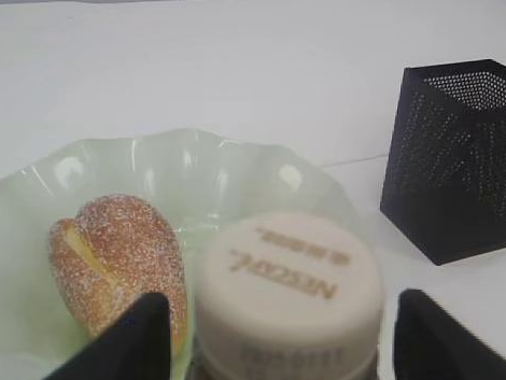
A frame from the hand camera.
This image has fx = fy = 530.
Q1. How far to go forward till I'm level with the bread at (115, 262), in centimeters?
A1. ~11.8 centimetres

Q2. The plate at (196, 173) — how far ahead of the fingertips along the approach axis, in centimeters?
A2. ~24.4 centimetres

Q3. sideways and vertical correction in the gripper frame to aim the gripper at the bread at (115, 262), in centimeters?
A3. 7.7 centimetres to the left, 4.8 centimetres down

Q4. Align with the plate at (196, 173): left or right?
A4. Left

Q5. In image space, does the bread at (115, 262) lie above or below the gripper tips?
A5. Above

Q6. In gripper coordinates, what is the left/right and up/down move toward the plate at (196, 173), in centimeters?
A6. 5.7 centimetres to the left, 4.9 centimetres down

